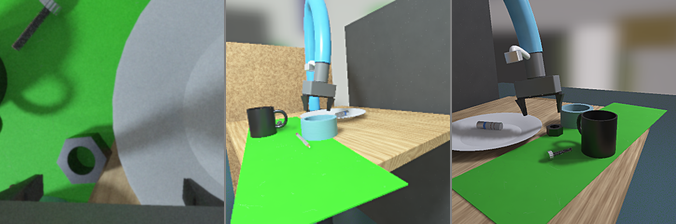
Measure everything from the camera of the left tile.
Q: Should the end effector go left or right so it's aligned with the nut?
A: I'd say left.
Q: Relative to the gripper's current aim, how far over and up or down is the bolt? Give it in centimeters. A rough figure will do.
A: Move 7 cm to the left and 12 cm up to align with the bolt.
Q: What's the along-axis gap between the gripper tips and the nut? Give it in centimeters. A rough figure will do.
A: About 5 cm.
Q: how far in front of the tool tip is the bolt, along the approach
Give it in centimeters. A rough figure will do.
A: 6 cm in the pointing direction.
